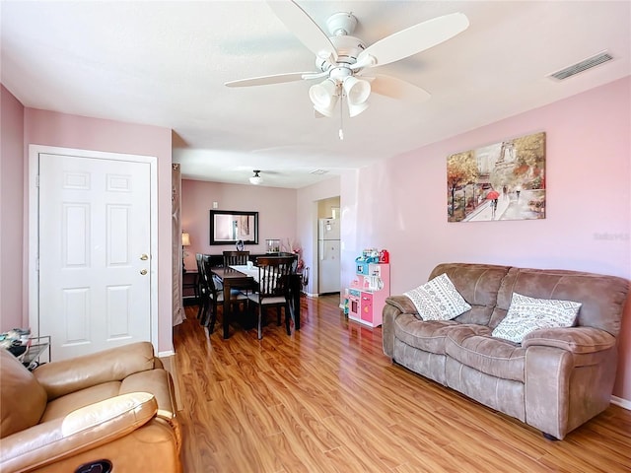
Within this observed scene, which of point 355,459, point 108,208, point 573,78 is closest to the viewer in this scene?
point 355,459

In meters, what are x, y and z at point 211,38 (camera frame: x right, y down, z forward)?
(-0.60, -1.13, 1.76)

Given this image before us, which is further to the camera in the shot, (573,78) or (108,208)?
(108,208)

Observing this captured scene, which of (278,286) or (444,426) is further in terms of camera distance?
(278,286)

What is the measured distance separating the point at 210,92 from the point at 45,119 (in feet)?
5.42

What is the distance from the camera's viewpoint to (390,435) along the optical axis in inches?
77.5

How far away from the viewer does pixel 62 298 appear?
2.85 metres

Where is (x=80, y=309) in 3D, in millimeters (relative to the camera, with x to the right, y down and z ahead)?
(-2234, 698, 2920)

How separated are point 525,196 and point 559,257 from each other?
60cm

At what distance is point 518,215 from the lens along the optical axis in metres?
2.87

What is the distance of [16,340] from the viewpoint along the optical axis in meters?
1.95

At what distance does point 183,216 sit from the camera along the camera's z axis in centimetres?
613

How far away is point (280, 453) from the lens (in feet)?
5.92

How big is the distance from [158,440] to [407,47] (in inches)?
76.2

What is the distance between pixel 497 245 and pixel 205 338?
11.5 ft

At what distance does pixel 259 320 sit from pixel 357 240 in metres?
2.17

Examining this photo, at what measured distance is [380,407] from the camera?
228 centimetres

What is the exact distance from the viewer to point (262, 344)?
3625 millimetres

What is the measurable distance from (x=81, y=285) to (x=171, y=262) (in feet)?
2.61

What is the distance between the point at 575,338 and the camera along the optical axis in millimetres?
1854

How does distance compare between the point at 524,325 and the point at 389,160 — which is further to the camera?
the point at 389,160

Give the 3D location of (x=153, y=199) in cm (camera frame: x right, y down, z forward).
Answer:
(-167, -38, 317)

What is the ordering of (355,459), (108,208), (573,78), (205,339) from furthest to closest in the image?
(205,339), (108,208), (573,78), (355,459)
